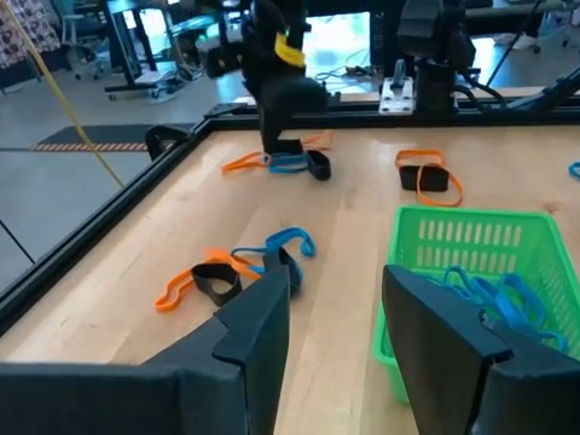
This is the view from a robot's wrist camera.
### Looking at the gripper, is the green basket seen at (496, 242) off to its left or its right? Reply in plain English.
The green basket seen at (496, 242) lies to the gripper's right.

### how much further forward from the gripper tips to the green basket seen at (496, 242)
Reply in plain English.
Only counting the approach direction, the green basket seen at (496, 242) is forward of the fingertip plane by 18.6 centimetres.

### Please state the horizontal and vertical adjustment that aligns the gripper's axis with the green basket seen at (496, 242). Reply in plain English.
The sideways and vertical offset from the gripper's axis to the green basket seen at (496, 242) is 14.1 centimetres to the right and 6.4 centimetres down.

